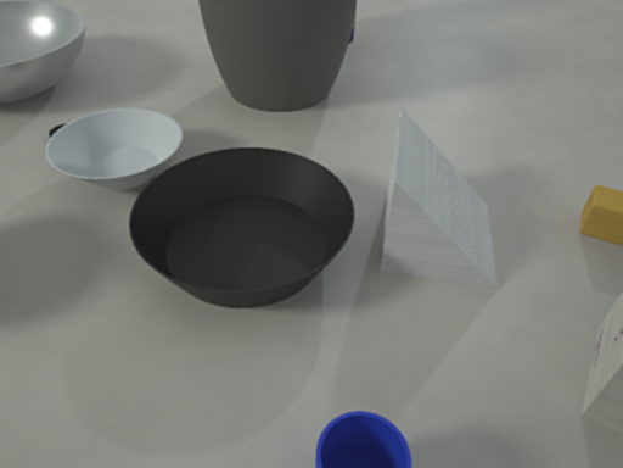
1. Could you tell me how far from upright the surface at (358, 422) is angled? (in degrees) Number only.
1
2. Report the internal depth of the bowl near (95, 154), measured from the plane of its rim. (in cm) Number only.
2
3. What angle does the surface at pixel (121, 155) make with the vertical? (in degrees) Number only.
90
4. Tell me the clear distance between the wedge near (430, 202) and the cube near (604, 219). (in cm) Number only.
5
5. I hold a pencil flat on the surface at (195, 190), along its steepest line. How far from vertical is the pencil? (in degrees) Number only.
27
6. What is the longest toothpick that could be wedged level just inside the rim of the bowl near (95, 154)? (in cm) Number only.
8
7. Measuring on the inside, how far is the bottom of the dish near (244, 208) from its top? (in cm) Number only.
3
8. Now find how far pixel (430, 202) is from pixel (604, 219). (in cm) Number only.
12
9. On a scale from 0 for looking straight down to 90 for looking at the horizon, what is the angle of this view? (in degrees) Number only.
48
